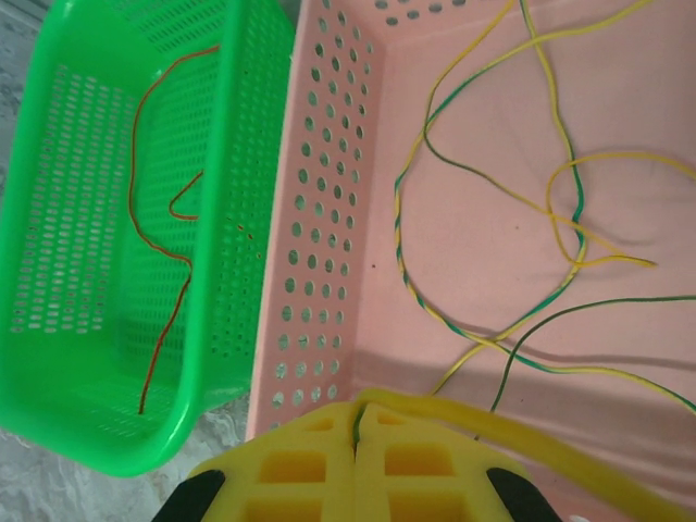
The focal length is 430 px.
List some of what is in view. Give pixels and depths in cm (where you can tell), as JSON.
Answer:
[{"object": "green basket", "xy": [76, 326], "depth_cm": 38.9}, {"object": "red-orange cable", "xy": [164, 332]}, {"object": "blurred yellow strand", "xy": [522, 440]}]

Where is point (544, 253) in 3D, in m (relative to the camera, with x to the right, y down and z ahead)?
(0.103, -0.004, 0.223)

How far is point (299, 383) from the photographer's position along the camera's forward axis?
227mm

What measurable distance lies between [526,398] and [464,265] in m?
0.077

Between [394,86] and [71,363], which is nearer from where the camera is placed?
[394,86]

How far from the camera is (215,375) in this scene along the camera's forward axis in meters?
0.237

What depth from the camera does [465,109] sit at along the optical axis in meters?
0.259

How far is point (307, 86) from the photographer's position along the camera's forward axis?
229 mm

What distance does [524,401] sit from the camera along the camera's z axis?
0.715ft

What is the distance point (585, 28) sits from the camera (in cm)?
22.4

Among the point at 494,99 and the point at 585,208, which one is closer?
the point at 585,208

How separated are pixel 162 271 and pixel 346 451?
0.357 m

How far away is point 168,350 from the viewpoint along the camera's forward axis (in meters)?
0.364

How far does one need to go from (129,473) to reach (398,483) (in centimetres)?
22.5

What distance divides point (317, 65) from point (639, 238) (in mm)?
188

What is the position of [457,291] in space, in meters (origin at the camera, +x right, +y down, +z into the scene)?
(0.062, 0.018, 0.245)

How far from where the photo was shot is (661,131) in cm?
20.4

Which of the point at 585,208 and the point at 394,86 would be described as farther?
the point at 394,86
